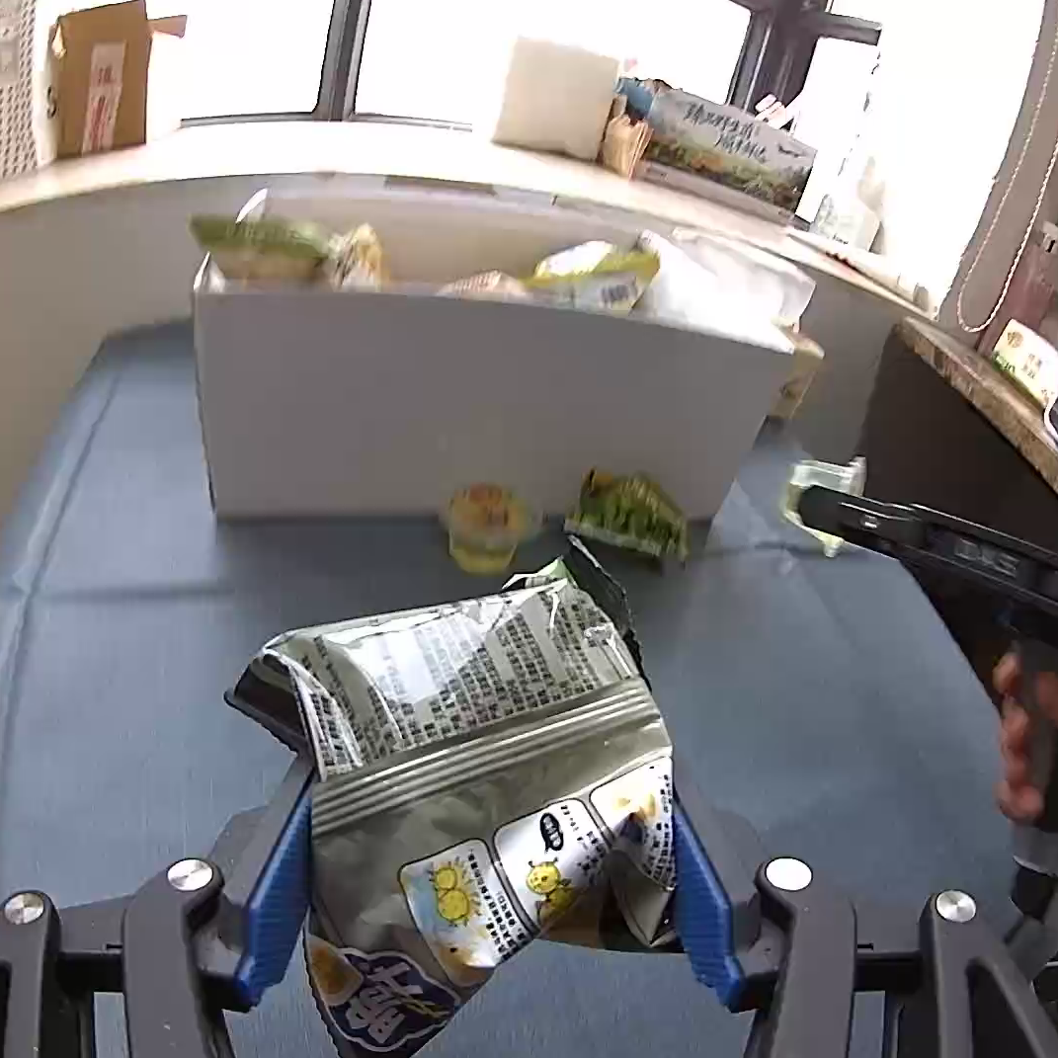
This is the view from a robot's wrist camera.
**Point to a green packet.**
x=631, y=517

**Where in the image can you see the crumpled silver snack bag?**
x=473, y=754

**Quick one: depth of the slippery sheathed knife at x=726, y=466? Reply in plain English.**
This photo doesn't show any slippery sheathed knife.

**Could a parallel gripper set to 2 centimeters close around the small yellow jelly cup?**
no

